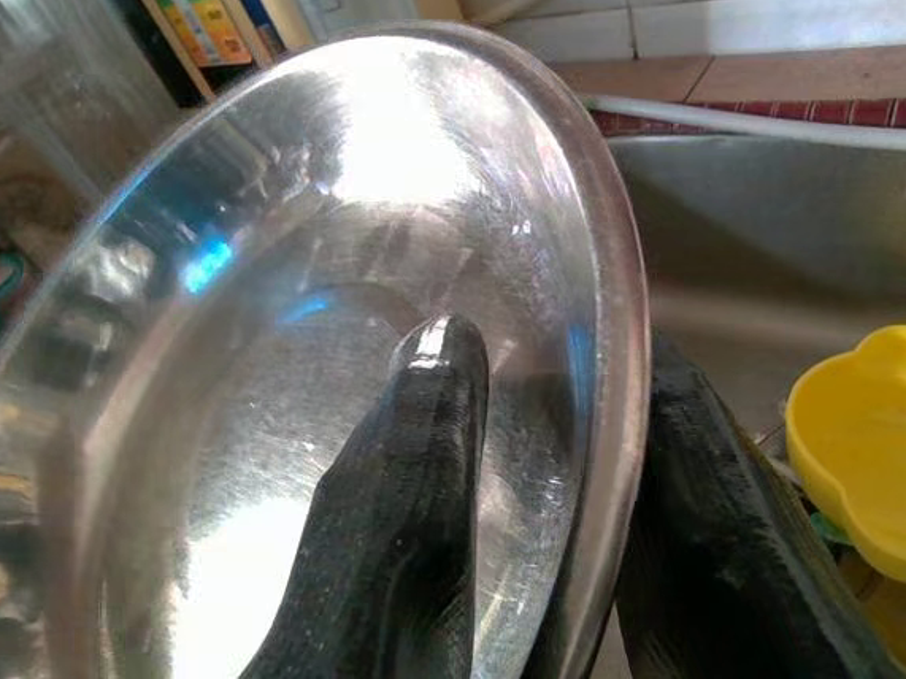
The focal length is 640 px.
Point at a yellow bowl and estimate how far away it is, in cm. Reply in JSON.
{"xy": [887, 418], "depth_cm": 34.9}
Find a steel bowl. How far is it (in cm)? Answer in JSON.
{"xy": [408, 172], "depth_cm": 14.8}
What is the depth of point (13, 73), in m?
0.352
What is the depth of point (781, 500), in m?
0.062
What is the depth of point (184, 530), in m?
0.155
